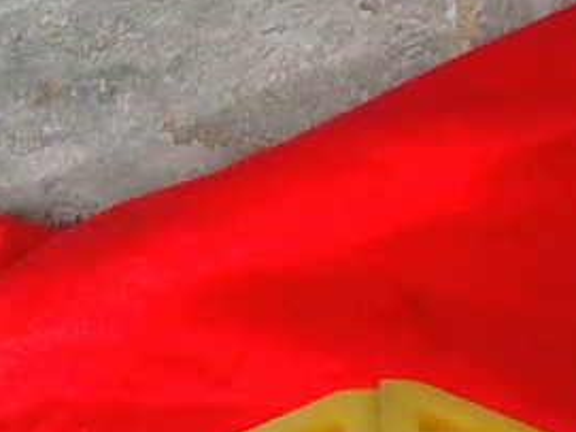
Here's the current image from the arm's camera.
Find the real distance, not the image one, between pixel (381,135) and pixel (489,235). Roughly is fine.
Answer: 25 millimeters
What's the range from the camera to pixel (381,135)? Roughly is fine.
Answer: 143 millimeters
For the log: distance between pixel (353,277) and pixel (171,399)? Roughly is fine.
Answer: 58 millimeters
